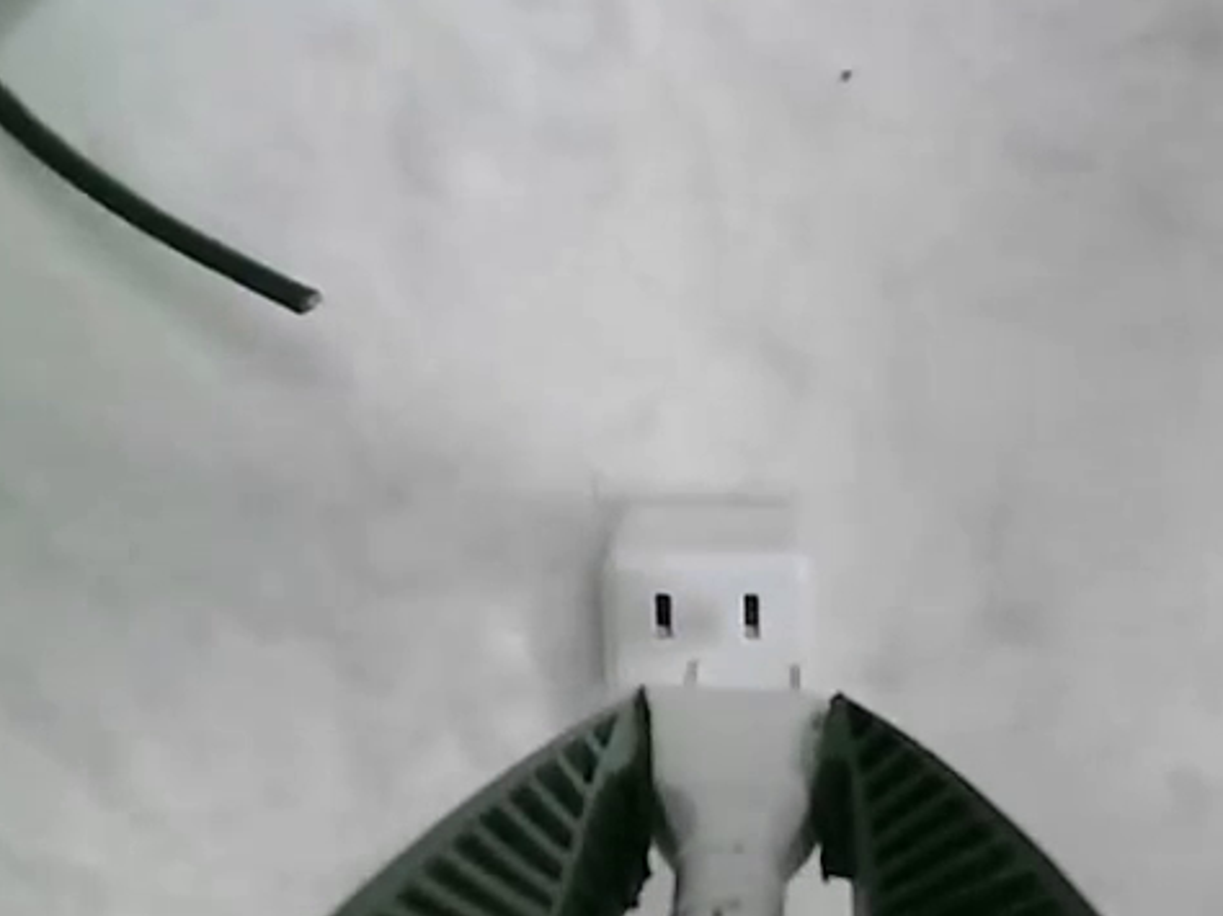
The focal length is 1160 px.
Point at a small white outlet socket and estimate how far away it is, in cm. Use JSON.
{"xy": [703, 563], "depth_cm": 16.8}
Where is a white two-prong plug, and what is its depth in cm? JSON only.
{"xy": [728, 808], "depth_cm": 11.8}
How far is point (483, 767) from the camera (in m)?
0.19
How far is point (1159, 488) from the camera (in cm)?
16.9
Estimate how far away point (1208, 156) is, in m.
0.15
